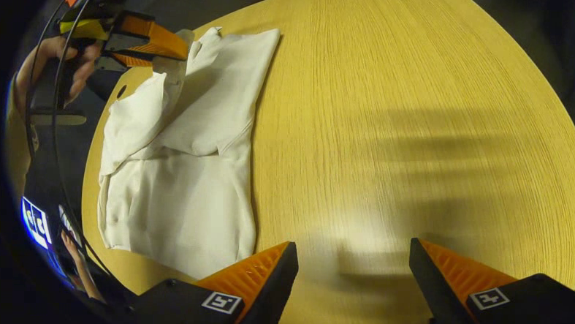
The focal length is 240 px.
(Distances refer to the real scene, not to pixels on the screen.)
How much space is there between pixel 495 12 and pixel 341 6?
465 mm

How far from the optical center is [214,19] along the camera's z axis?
21.64 inches

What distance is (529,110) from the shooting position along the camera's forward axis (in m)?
0.146

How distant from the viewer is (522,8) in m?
0.239

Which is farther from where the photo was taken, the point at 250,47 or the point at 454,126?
the point at 250,47

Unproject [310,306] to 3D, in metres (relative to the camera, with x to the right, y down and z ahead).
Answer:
(0.009, 0.160, 0.189)

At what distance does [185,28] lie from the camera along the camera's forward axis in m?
0.572

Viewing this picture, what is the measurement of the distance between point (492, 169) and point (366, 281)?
16.8cm

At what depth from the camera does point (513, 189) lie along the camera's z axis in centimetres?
13.8

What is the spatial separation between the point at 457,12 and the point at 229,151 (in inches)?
17.11

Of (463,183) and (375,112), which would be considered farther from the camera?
(375,112)

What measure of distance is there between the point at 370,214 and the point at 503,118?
18.5cm

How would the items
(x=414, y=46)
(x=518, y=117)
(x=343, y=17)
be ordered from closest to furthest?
(x=518, y=117) < (x=414, y=46) < (x=343, y=17)

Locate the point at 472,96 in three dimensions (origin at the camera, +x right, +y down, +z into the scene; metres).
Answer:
(0.199, -0.080, 0.187)

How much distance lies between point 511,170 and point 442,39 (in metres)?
0.226

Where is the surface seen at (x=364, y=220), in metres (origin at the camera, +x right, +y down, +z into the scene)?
(0.066, 0.062, 0.198)

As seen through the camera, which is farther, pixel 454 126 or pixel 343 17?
pixel 343 17

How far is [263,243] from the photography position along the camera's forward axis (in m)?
0.234

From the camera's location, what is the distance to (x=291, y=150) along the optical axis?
0.846ft

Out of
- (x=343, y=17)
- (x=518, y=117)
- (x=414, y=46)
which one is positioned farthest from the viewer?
(x=343, y=17)

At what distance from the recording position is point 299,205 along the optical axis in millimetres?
231

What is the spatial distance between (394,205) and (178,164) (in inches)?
11.32

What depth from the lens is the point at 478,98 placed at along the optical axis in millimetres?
183
